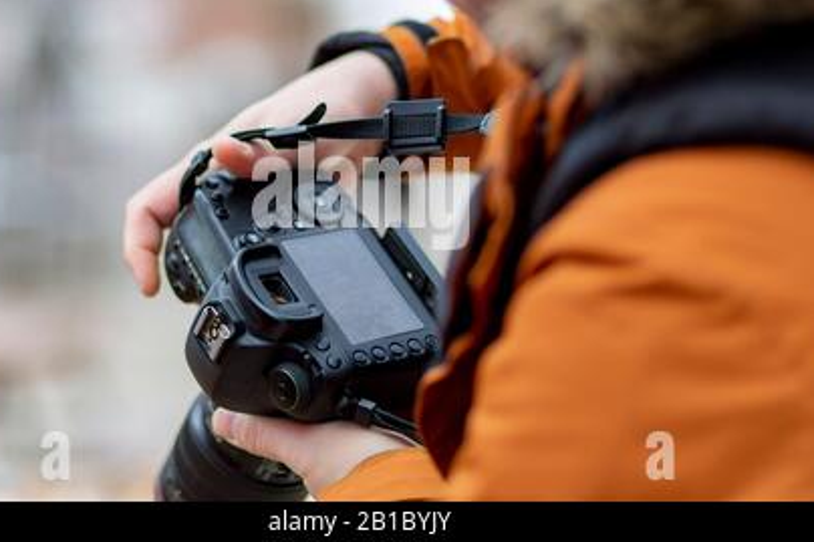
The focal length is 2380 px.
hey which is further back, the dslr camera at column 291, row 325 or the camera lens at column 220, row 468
The camera lens.
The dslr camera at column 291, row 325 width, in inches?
5.4 inches.
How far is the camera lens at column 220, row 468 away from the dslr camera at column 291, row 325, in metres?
0.207 metres.
